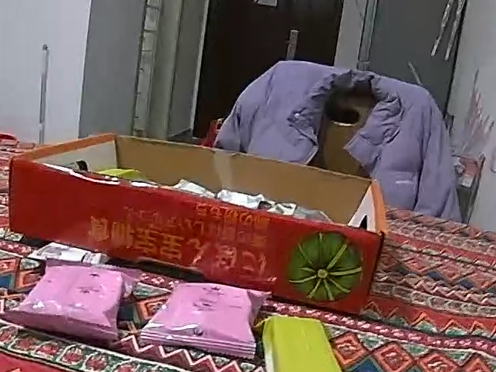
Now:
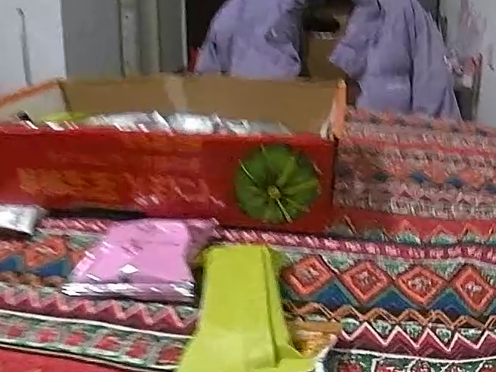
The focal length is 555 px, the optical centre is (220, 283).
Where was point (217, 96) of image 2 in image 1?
[261, 177]
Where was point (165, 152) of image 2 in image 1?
[232, 224]
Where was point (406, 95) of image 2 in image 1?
[412, 191]
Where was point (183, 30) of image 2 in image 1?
[194, 93]
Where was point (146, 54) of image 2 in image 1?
[156, 112]
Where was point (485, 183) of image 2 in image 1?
[490, 285]
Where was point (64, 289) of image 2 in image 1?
[138, 333]
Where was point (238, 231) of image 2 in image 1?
[286, 303]
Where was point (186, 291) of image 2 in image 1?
[249, 349]
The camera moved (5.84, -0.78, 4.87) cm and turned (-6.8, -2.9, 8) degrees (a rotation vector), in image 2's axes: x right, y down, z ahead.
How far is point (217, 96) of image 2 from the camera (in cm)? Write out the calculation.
Same point in image 1: (261, 177)
Lens distortion: too large to triangulate
Depth by eye ≈ 56.1 cm
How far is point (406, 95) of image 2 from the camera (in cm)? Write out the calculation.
Same point in image 1: (412, 191)
Lens distortion: too large to triangulate
Depth by eye ≈ 115.6 cm
